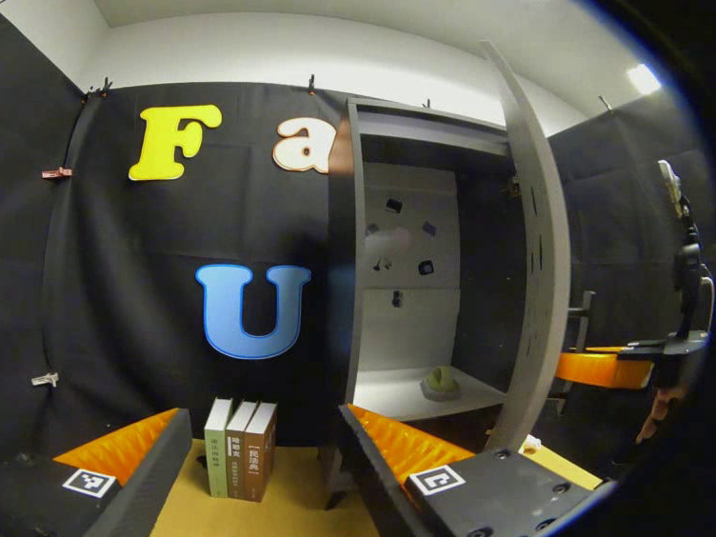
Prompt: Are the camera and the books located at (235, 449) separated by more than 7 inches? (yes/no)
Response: yes

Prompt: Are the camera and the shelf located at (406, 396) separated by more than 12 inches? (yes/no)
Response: yes

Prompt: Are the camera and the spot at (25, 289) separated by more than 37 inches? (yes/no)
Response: no

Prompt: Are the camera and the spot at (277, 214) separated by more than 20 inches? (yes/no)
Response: yes

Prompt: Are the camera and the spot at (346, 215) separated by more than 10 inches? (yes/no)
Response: yes

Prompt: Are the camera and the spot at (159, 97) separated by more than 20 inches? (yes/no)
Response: yes

